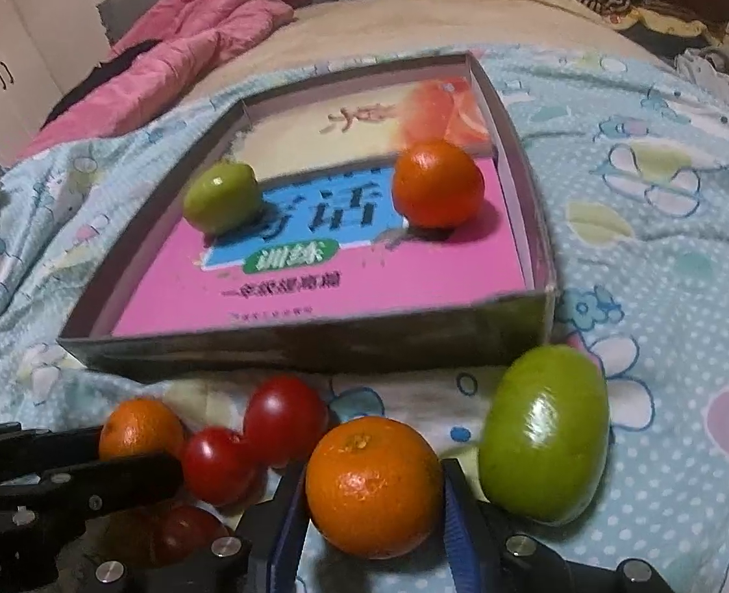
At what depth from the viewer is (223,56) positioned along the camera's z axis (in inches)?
32.44

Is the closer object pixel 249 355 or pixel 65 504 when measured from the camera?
pixel 65 504

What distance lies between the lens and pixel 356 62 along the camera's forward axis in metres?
0.408

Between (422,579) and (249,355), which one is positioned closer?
(422,579)

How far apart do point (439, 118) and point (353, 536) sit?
0.810ft

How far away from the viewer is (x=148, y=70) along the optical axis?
0.621 meters

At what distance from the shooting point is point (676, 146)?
0.173 m

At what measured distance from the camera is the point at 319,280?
0.176m

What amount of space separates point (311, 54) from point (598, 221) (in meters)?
0.575

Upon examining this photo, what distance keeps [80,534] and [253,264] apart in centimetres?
14.8

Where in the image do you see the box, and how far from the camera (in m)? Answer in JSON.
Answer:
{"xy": [315, 350], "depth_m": 0.131}

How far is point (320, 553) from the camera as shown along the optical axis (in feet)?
0.357

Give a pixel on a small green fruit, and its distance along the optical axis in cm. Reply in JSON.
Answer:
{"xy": [221, 196], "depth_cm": 20.6}

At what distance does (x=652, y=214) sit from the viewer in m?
0.158

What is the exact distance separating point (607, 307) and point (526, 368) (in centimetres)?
6.2

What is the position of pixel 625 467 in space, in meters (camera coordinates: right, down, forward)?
(0.083, 0.050, 0.098)

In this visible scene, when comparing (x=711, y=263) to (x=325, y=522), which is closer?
(x=325, y=522)

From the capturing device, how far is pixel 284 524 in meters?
0.080

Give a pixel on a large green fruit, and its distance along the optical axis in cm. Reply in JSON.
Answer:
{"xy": [543, 432], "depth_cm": 8.8}

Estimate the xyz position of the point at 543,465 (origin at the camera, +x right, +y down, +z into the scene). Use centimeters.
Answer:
(4.4, 4.0, 8.4)
